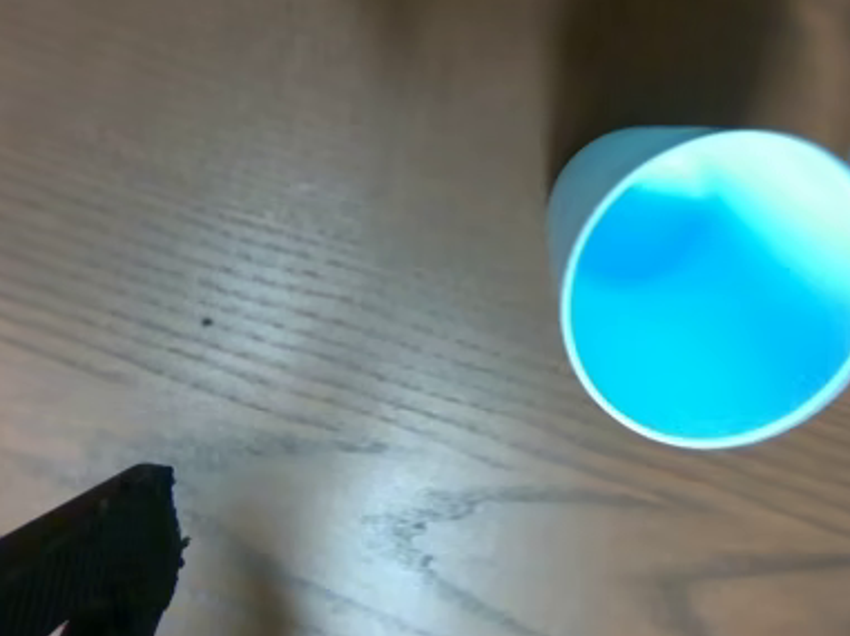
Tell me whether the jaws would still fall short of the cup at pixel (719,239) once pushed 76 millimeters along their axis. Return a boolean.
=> true
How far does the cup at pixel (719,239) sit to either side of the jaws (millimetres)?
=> 70 to the right
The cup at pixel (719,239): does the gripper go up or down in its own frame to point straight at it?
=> down
